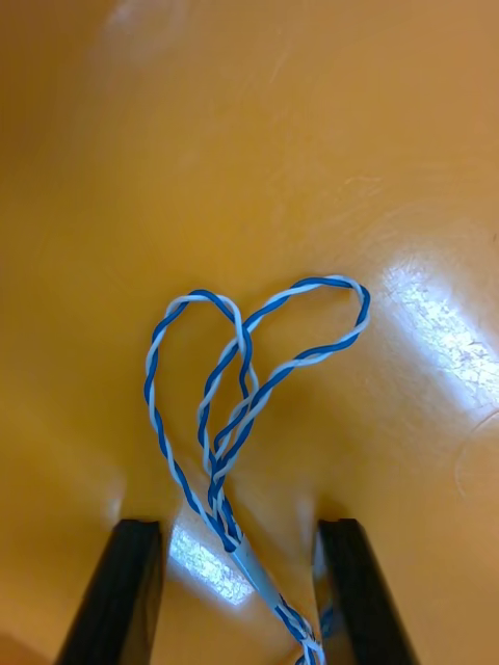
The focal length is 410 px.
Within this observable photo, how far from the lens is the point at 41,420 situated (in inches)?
3.58

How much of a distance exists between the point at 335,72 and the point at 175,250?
0.043 m

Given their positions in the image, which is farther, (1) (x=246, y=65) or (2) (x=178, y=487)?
(2) (x=178, y=487)

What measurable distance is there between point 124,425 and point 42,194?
0.050m

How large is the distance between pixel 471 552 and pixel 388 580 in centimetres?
2.3

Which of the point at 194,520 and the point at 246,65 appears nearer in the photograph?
the point at 246,65

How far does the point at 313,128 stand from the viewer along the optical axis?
7.4 cm

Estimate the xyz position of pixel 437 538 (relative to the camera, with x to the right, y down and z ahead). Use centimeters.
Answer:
(5.0, 5.3, 10.4)

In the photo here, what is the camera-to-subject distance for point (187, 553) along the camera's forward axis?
0.103 m

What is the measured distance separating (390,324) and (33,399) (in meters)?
0.078

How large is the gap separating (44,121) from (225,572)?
110mm

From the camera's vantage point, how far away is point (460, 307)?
84mm

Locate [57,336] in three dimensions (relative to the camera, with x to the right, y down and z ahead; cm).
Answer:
(-3.8, 0.1, 8.5)

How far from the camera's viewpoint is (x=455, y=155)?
7.6 cm

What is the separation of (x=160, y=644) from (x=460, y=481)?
93 millimetres

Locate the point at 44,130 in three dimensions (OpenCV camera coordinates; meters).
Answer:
(-0.036, -0.037, 0.074)

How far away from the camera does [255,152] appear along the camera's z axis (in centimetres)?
7.5

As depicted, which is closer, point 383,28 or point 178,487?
point 383,28

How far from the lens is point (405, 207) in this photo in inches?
3.09

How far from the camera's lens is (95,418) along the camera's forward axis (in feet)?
0.299

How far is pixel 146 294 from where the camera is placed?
0.271 ft
